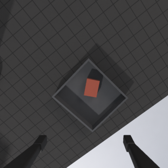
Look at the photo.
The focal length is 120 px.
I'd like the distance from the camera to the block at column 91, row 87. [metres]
It's about 0.328 metres away.
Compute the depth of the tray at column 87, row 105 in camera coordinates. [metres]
Somewhere near 0.357 metres.
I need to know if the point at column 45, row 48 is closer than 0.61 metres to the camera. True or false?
True.
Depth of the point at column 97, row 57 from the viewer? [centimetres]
It's 33.4 centimetres away.
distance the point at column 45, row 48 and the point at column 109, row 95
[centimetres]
It's about 22.4 centimetres.
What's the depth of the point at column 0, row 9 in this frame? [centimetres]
I'd estimate 32.3 centimetres.
